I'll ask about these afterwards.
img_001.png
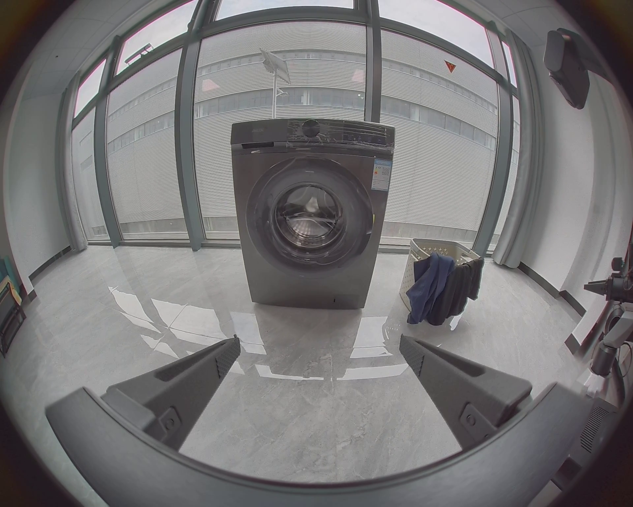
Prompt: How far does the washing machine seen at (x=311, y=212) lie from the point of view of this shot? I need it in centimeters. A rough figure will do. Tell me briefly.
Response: I'd estimate 65 cm.

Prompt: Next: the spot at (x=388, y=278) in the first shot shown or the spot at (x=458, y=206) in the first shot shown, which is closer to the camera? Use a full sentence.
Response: The spot at (x=388, y=278) in the first shot shown sits closer.

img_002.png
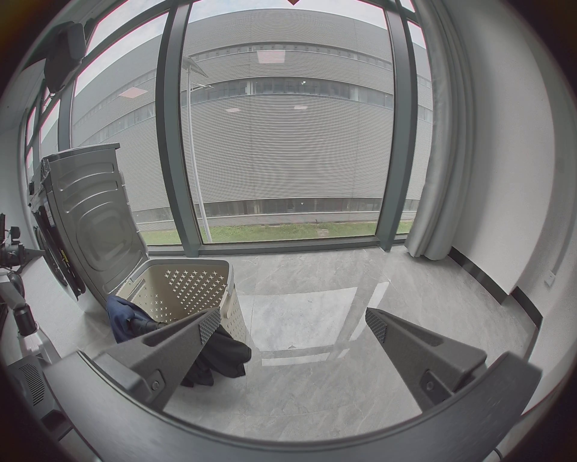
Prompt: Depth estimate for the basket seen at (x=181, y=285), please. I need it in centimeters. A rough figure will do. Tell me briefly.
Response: The depth is 53 cm.

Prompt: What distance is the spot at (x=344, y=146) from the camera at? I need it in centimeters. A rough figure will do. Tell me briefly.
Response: That's 91 cm.

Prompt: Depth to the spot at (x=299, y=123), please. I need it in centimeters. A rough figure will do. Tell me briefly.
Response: It's about 83 cm away.

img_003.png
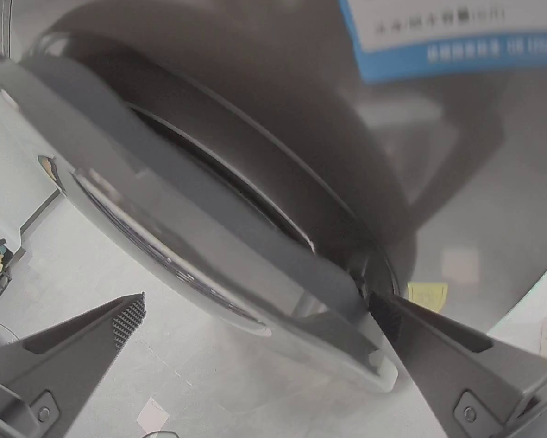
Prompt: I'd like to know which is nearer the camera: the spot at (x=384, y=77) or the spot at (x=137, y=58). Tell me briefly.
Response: the spot at (x=384, y=77)

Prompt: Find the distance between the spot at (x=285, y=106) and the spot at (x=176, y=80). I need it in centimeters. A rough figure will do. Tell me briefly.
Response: My estimate is 4 cm.

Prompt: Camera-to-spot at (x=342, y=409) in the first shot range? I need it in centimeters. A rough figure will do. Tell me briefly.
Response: It's 44 cm away.

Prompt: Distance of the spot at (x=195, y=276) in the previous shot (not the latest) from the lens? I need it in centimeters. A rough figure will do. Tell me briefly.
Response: I'd estimate 51 cm.

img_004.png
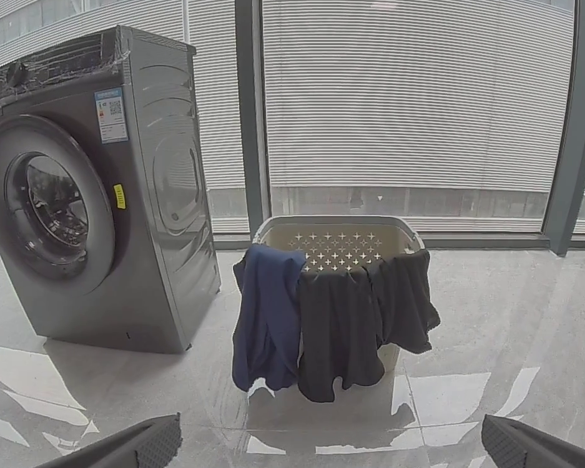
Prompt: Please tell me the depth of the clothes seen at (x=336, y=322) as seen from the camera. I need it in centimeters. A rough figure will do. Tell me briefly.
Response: 65 cm or so.

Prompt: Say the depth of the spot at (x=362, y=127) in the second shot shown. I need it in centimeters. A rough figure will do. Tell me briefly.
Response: 86 cm.

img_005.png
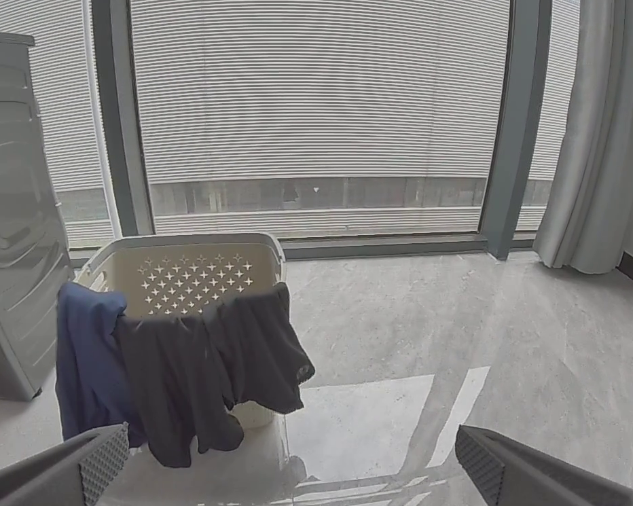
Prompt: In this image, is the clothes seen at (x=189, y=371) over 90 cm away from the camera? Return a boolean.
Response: false

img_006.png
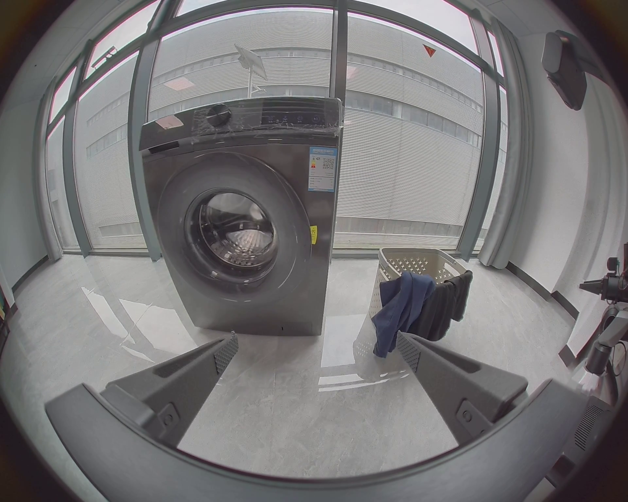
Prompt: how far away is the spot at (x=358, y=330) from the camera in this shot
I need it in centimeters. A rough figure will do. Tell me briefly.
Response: Looks like 73 cm.

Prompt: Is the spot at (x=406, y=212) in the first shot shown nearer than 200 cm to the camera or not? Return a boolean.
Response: true

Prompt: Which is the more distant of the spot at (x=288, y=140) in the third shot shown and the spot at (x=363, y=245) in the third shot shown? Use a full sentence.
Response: The more distant is the spot at (x=363, y=245) in the third shot shown.

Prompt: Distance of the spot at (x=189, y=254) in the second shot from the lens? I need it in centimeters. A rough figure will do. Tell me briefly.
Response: 100 cm or so.

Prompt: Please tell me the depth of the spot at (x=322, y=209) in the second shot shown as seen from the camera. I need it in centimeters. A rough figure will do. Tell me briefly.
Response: Estimated at 111 cm.

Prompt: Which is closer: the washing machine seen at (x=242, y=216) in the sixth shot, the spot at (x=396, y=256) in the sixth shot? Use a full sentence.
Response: The washing machine seen at (x=242, y=216) in the sixth shot is the nearer one.

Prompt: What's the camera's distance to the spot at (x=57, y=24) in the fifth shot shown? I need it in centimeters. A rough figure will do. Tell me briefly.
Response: It's about 89 cm away.

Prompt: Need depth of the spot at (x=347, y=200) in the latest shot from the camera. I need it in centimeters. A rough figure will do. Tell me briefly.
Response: Roughly 123 cm.

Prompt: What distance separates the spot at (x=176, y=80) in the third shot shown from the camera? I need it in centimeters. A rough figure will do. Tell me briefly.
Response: Depth: 7 cm.

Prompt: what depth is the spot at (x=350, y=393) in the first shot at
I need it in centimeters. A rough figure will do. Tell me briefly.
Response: Close to 49 cm.

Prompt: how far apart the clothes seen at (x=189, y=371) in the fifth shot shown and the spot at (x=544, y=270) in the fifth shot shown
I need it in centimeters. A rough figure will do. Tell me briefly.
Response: About 148 cm apart.

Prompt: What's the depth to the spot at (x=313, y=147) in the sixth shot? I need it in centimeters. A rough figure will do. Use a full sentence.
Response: The camera is 37 cm from the spot at (x=313, y=147) in the sixth shot.

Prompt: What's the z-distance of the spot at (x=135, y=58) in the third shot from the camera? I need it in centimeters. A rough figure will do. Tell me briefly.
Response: I'd estimate 6 cm.

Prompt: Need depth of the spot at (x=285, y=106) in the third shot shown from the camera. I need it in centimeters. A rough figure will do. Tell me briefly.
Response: It's 6 cm away.

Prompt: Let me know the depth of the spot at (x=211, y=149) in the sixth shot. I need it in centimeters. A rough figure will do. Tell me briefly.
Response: 35 cm from the camera.

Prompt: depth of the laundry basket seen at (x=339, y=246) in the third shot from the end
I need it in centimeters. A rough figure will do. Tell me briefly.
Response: 90 cm, roughly.

